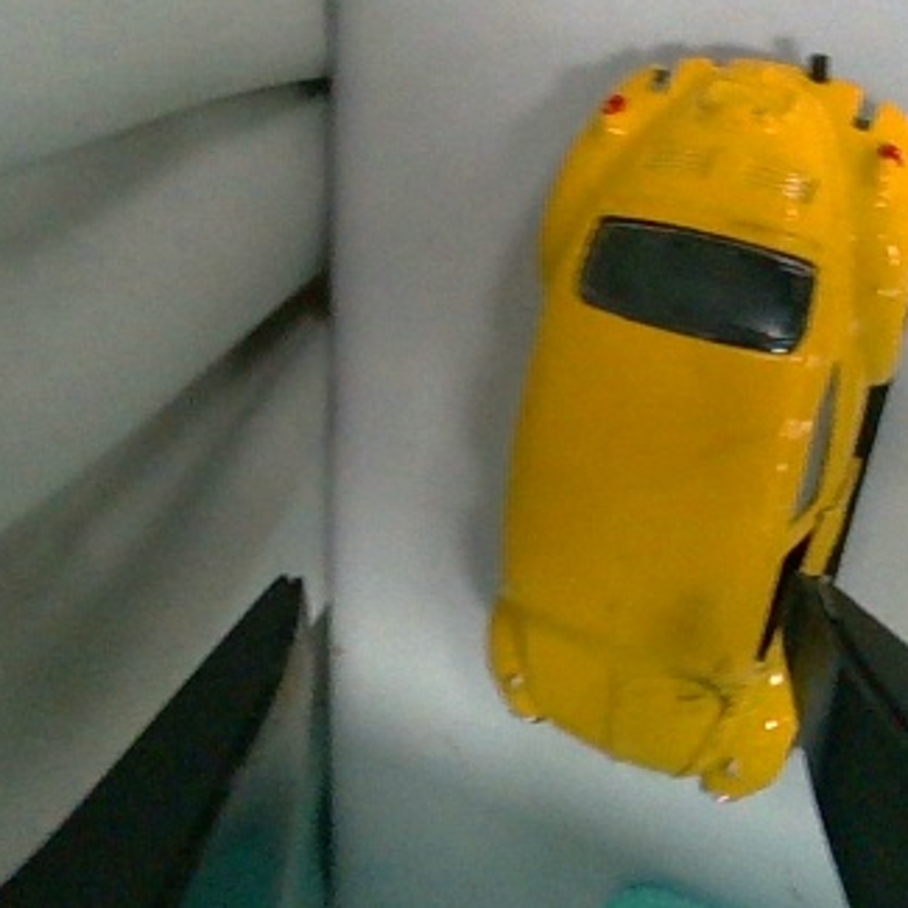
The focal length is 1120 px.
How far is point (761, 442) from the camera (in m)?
0.12
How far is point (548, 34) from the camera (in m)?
0.16
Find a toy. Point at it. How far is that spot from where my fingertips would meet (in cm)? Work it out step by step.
Where the fingertips would meet: pixel (527, 583), depth ~ 10.2 cm
Toy: pixel (738, 222), depth ~ 11.8 cm
Ahead = object depth - fingertip depth = 11.8 - 10.2 = 1.6 cm
Right of the fingertips ~ 2.4 cm
Down from the fingertips ~ -3.5 cm
Total distance = sqrt(ahead**2 + right**2 + down**2) = sqrt(1.6**2 + 2.4**2 + (-3.5)**2) = 4.5 cm
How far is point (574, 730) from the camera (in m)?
0.15
